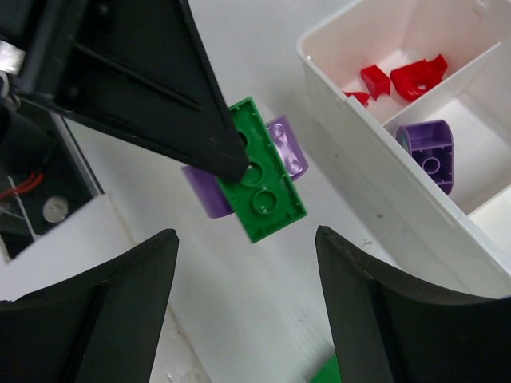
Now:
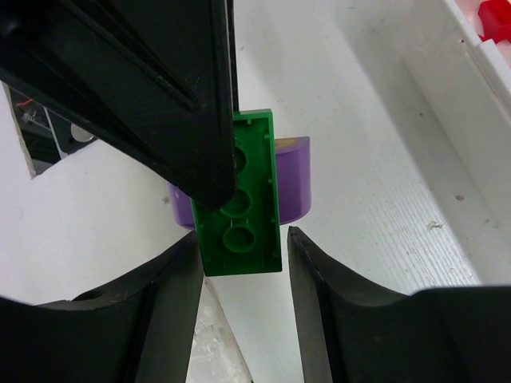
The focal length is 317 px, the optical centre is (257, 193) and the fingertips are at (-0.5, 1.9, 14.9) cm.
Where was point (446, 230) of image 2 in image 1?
[376, 244]
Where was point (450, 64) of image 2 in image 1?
[339, 115]
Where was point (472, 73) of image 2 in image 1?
[351, 119]
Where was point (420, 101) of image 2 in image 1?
[333, 146]
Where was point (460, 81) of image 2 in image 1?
[348, 126]
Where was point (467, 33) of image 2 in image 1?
[337, 93]
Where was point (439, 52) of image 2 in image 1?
[330, 107]
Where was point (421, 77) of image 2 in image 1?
[328, 127]
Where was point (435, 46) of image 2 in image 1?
[326, 104]
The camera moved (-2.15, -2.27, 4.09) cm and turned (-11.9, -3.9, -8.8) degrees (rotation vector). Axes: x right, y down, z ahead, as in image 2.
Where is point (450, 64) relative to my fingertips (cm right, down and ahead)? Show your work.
Match in image 1: (339, 115)
Lens distortion: small
Without the rotation = (339, 115) rotated by (11.9, 3.9, 8.8) degrees = (387, 55)
Disparity in x = 387 - 450 = -63 px
Pixels from centre = 387 - 257 = 130 px
Depth = (focal length * move right - pixels from centre * move ahead) / disparity = (317 * (-2.15) - 130 * 4.09) / (-63) = (-681.55 - 531.7) / (-63) = -1213.25 / (-63) = 19.3 cm
Right of the camera ≈ 12.0 cm
Down from the camera ≈ -8.0 cm
From the fingertips = (right, down, depth) - fingertips = (12.0, -8.0, 19.3) - (-0.5, 1.9, 14.9) = (12.5, -9.9, 4.4) cm
If I closed now, would that point be between the fingertips? no
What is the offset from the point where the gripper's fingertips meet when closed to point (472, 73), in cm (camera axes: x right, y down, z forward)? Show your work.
Match in image 1: (351, 119)
Lens distortion: small
Without the rotation = (351, 119) rotated by (11.9, 3.9, 8.8) degrees = (399, 61)
Disparity in x = 399 - 472 = -73 px
Pixels from centre = 399 - 257 = 142 px
Depth = (focal length * move right - pixels from centre * move ahead) / disparity = (317 * (-2.15) - 142 * 4.09) / (-73) = (-681.55 - 580.78) / (-73) = -1262.33 / (-73) = 17.3 cm
Right of the camera ≈ 11.9 cm
Down from the camera ≈ -6.7 cm
From the fingertips = (right, down, depth) - fingertips = (11.9, -6.7, 17.3) - (-0.5, 1.9, 14.9) = (12.4, -8.6, 2.4) cm
If I closed now, would that point be between the fingertips? no
